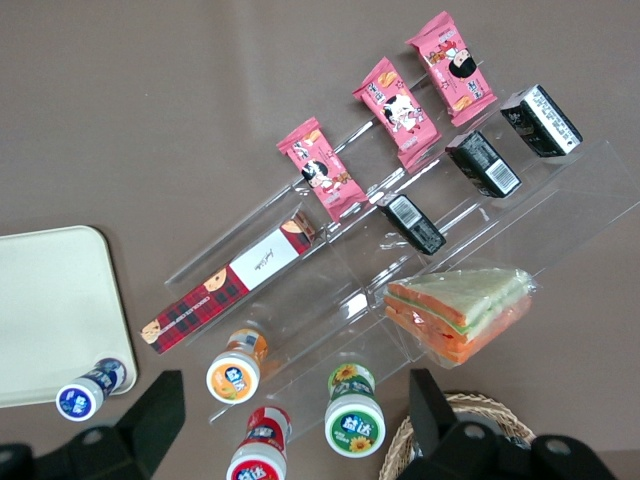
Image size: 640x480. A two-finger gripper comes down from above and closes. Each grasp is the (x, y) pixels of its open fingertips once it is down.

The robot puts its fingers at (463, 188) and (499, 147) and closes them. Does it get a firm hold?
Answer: Yes

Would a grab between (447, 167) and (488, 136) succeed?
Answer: Yes

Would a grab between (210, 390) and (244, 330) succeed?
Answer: Yes

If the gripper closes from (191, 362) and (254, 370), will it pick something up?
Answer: No

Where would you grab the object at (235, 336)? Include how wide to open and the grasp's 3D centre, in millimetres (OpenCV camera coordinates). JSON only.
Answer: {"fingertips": [[209, 351], [268, 382]], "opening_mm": 76, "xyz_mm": [-97, 145, 439]}

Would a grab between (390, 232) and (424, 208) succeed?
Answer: Yes

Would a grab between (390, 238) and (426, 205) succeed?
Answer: Yes

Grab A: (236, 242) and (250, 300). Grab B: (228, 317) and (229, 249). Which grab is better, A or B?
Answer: A

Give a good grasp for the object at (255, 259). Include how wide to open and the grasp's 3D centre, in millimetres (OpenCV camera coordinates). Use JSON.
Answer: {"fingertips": [[209, 267], [235, 307]], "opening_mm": 60, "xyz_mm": [-128, 60, 486]}

